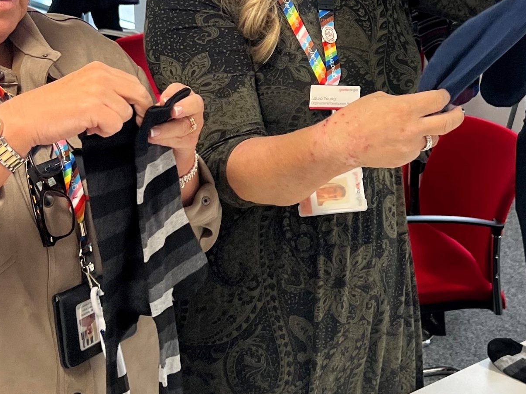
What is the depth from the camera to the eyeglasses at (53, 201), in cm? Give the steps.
Edges: (32, 154), (51, 246)
True size parallel to the image plane ≈ 13.0 cm
Size in the image = √((51 − 32)² + (246 − 154)²) = 94 px
Focal length ≈ 930 px
Depth = focal length × true size ÷ size in the image = 930 × 13.0 ÷ 94 = 128.6 cm
